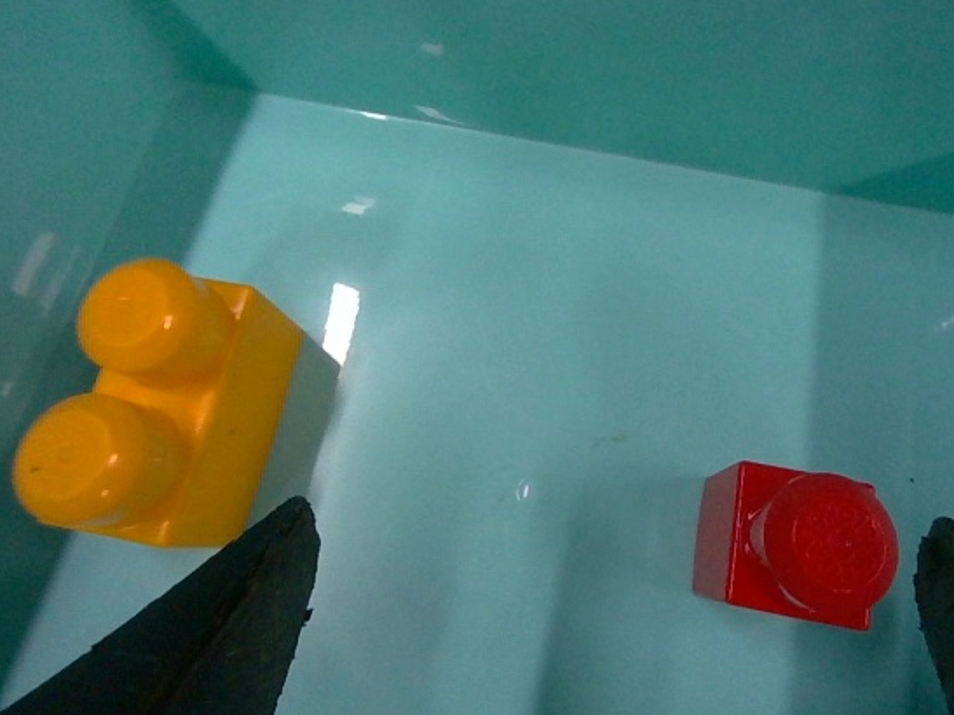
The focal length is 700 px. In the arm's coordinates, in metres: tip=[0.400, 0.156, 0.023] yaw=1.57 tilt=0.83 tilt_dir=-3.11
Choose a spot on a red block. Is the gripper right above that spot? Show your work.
Red block: at (797, 546)
Where the gripper would land: (597, 499)
Offset right in the picture ~ 0.036 m
Offset up in the picture ~ -0.011 m
Picture right, in the arm's axes = (cos(yaw), sin(yaw)) = (cos(1.57), sin(1.57)) = (0.001, 1.000)
Picture up, in the arm's axes = (-sin(yaw), cos(yaw)) = (-1.000, 0.001)
Move = offset right * picture right + offset up * picture up = 0.036 * (0.001, 1.000) + (-0.011) * (-1.000, 0.001) = (0.011, 0.036) m
Goal = tip + move = (0.400, 0.156) + (0.011, 0.036) = (0.411, 0.192) m
Length of the move = sqrt(0.011**2 + 0.036**2) = 0.038 m
Lined up (within 0.02 m)? 0.038 >= 0.02, so no
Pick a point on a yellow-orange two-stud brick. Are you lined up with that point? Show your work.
Yellow-orange two-stud brick: at (157, 403)
Where the gripper would land: (597, 499)
Offset right in the picture ~ -0.097 m
Offset up in the picture ~ 0.017 m
Picture right, in the arm's axes = (cos(yaw), sin(yaw)) = (cos(1.57), sin(1.57)) = (0.001, 1.000)
Picture up, in the arm's axes = (-sin(yaw), cos(yaw)) = (-1.000, 0.001)
Move = offset right * picture right + offset up * picture up = -0.097 * (0.001, 1.000) + 0.017 * (-1.000, 0.001) = (-0.017, -0.097) m
Goal = tip + move = (0.400, 0.156) + (-0.017, -0.097) = (0.383, 0.059) m
Length of the move = sqrt((-0.017)**2 + (-0.097)**2) = 0.098 m
Lined up (within 0.02 m)? 0.098 >= 0.02, so no
